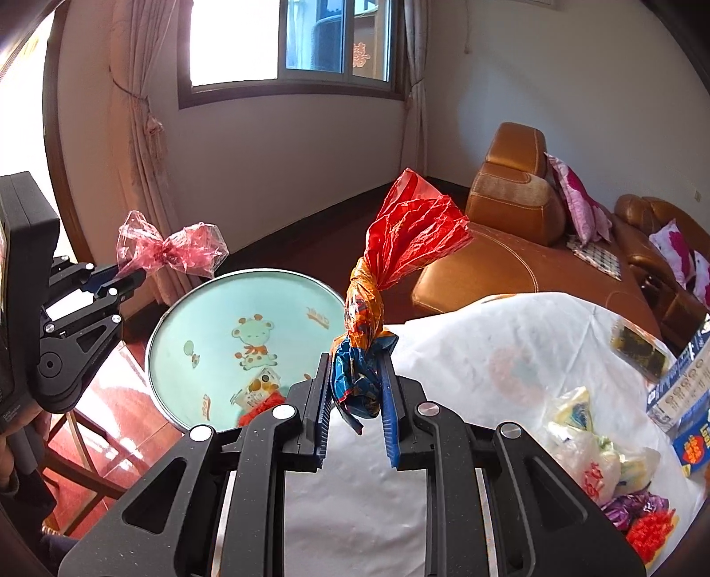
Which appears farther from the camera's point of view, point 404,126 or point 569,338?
point 404,126

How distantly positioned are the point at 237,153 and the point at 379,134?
1232 mm

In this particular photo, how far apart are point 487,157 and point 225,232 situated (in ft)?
4.291

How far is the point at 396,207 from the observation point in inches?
6.24

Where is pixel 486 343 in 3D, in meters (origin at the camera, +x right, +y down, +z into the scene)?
(0.124, 0.047, 0.227)

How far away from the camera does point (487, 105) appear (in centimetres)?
176.4

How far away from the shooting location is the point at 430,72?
183.3 cm

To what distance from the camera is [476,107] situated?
1830 mm

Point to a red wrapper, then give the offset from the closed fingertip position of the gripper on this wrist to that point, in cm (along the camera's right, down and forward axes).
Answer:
[399, 248], offset (2.6, -6.0, 2.1)

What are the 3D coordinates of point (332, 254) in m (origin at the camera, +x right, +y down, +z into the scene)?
(-0.105, -0.212, 1.544)

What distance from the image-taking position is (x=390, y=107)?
1.813m

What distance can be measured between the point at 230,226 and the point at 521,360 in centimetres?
131.6

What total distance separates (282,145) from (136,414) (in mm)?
1390

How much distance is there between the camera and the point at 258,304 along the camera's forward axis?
35.1 centimetres

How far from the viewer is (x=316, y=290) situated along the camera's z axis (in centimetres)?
31.6

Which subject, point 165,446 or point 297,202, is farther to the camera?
point 297,202

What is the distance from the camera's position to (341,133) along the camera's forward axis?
1551 millimetres

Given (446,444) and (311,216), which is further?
(311,216)
